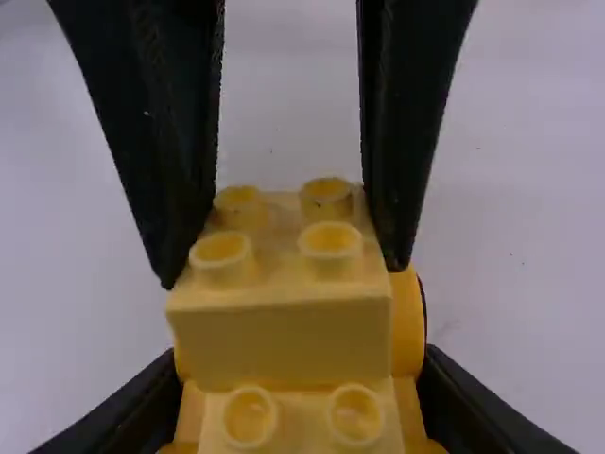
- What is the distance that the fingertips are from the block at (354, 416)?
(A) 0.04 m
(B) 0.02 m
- (A)
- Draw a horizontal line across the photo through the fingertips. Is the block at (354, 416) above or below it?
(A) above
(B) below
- (B)
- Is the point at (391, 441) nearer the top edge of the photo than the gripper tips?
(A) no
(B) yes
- (A)
